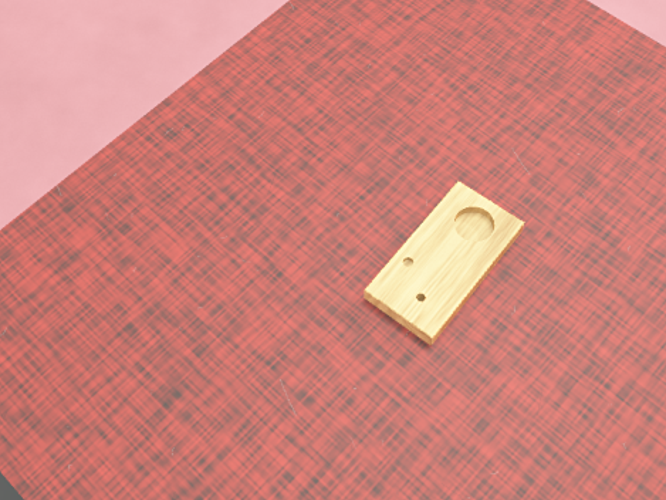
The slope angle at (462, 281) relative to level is 0 deg.
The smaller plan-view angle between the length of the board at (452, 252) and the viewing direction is 44 deg.
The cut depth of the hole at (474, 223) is 0.6cm.
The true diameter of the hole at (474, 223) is 2.2cm.
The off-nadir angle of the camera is 28 deg.
